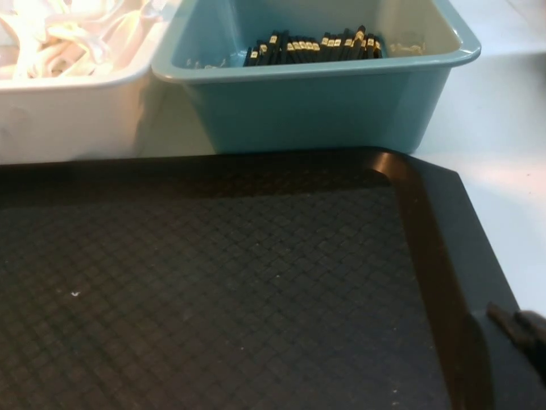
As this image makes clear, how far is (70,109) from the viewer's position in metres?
0.39

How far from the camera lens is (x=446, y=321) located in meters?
0.26

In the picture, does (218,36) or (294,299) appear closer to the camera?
(294,299)

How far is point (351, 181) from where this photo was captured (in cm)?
38.8

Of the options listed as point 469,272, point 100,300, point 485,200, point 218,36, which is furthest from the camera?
point 218,36

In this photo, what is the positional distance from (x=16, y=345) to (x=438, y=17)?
38.8 cm

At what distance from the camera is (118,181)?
0.42 m

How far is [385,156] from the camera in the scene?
39.5cm

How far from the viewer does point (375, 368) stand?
10.09 inches

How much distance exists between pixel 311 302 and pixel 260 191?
0.12m

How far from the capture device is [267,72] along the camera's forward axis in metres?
0.36

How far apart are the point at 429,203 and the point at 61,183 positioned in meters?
0.28

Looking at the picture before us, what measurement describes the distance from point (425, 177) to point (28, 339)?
263mm

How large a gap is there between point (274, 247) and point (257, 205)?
4.8 cm

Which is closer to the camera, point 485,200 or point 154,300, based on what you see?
point 154,300

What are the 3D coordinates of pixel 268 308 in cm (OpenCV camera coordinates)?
(-0.2, 6.0, 29.7)

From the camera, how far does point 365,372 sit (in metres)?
0.26

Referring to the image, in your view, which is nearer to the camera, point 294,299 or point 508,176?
point 294,299

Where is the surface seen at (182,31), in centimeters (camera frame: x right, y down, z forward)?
(-7.3, -14.2, 43.2)

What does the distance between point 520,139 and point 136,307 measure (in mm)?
345

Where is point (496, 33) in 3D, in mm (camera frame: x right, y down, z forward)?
(278, -213, 630)

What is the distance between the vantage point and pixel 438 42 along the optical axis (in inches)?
16.80

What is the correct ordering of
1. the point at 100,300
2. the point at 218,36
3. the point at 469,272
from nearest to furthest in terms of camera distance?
the point at 469,272 → the point at 100,300 → the point at 218,36
